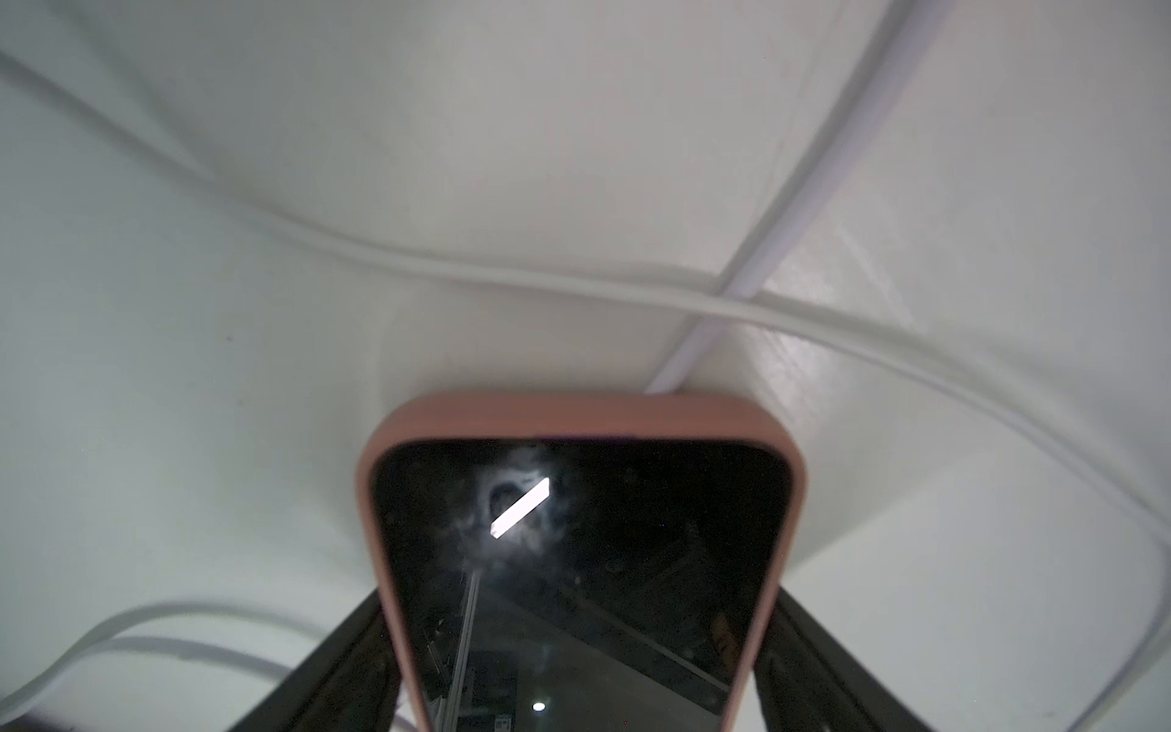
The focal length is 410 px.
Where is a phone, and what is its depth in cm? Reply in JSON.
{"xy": [579, 527], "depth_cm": 7.0}
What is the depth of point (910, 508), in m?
0.086
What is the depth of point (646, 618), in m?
0.078
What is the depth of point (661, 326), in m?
0.071
